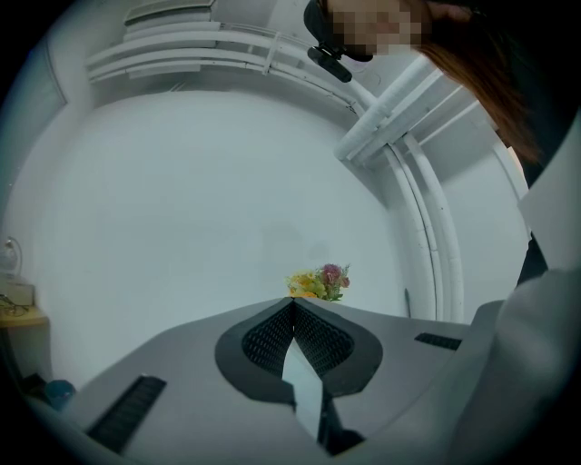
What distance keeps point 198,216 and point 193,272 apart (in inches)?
9.84

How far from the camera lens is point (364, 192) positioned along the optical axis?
1.075 m

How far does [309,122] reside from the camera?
1110 millimetres

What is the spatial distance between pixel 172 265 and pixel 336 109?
238.5 centimetres

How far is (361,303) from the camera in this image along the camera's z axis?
73.8cm

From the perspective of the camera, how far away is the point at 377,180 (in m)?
1.248

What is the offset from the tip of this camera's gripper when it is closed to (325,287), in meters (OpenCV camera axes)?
(0.103, 0.130, 0.314)

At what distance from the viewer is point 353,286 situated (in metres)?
0.750

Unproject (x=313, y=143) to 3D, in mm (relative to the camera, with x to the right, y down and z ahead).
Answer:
(184, -739, 1017)

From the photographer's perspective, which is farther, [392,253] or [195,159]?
[392,253]

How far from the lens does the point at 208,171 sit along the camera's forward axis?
62.6 centimetres

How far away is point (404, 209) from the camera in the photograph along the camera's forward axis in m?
1.031

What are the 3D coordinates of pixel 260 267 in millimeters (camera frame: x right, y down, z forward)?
(-141, 161, 593)

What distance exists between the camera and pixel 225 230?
584 millimetres

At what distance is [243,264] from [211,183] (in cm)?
43.6

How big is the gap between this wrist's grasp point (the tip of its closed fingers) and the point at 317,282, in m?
0.327

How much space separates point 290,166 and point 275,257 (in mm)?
583

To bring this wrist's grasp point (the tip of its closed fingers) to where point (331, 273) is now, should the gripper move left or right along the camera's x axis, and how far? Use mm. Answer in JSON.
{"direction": "right", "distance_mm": 126}

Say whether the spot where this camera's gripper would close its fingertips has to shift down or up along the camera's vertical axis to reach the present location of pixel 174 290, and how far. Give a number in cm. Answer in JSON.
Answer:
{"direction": "down", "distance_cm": 18.5}

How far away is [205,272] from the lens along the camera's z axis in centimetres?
50.2

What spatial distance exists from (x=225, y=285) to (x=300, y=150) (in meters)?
0.987

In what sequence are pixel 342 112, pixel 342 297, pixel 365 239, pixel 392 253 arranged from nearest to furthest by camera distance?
pixel 342 297 → pixel 365 239 → pixel 392 253 → pixel 342 112

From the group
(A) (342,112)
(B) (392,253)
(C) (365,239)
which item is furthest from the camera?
(A) (342,112)

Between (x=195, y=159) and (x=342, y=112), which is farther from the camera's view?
(x=342, y=112)

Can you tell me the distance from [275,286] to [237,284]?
16.8cm

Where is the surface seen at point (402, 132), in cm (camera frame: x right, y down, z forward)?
(84.5, -75.9, 73.1)

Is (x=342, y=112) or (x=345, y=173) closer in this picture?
(x=345, y=173)
